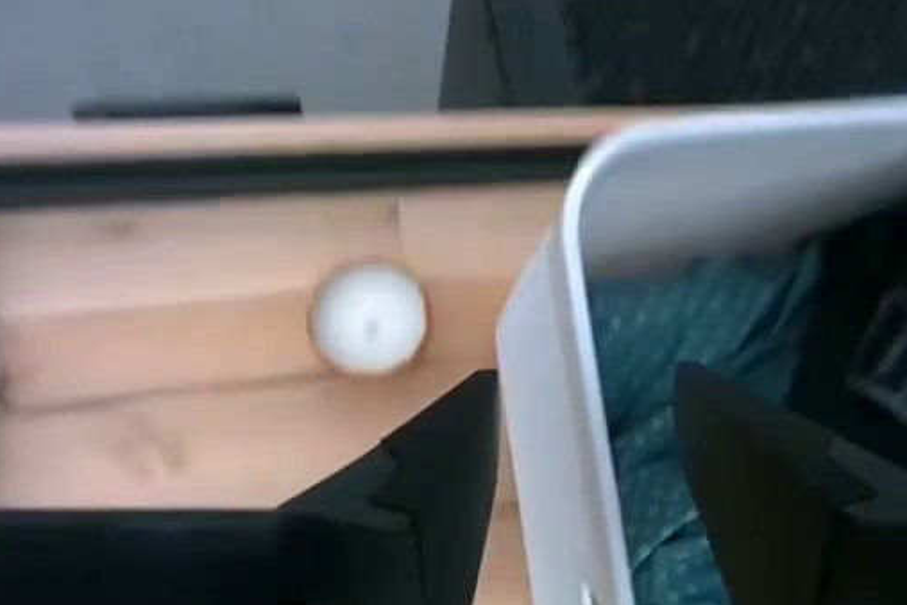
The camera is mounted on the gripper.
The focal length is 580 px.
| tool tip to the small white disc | 19.7 centimetres |
